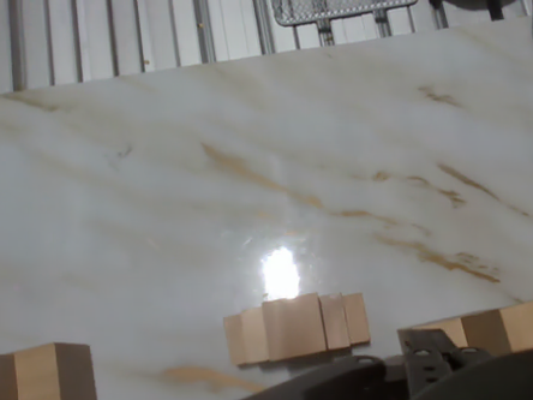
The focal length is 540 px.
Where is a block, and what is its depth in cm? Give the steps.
Position in the image: (292, 314)
Edges: (267, 332), (322, 321)
Apparent size = sqrt((322 - 267)^2 + (332 - 321)^2) = 56 px
Physical size ≈ 2.9 cm
Depth = focal length * physical size / apparent size = 540 * 2.9 / 56 = 28.0 cm
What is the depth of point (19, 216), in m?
0.37
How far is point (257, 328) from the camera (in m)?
0.30
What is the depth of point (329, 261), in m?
0.38
